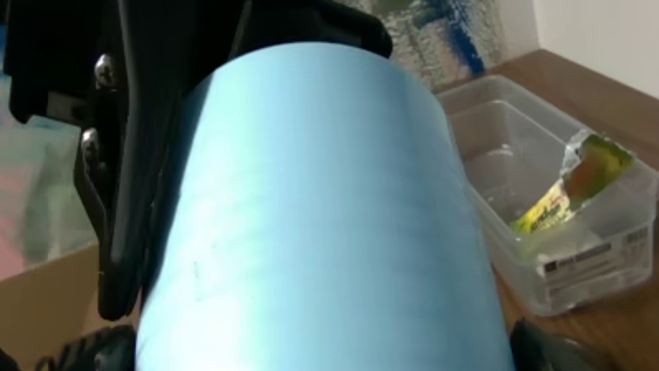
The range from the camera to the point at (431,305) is 7.7 cm.
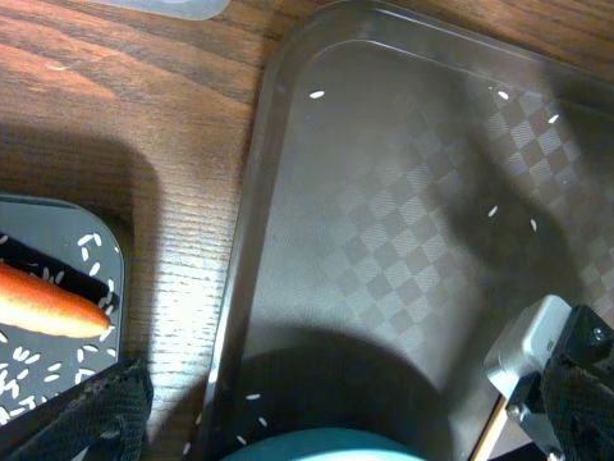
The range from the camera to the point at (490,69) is 20.8 cm.
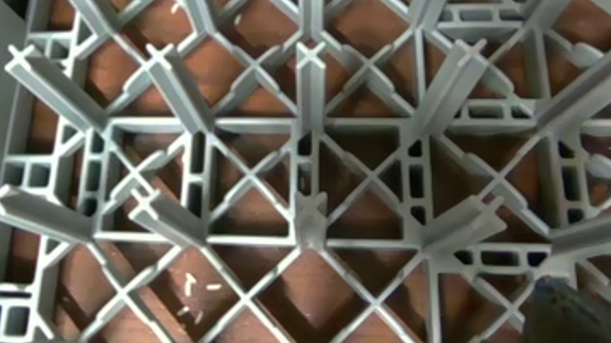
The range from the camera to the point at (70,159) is 25.9 cm.
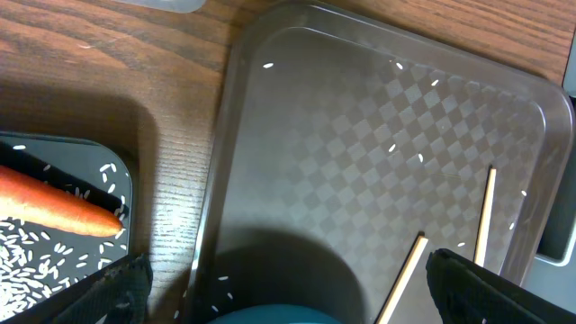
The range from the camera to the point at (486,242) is 26.9 cm.
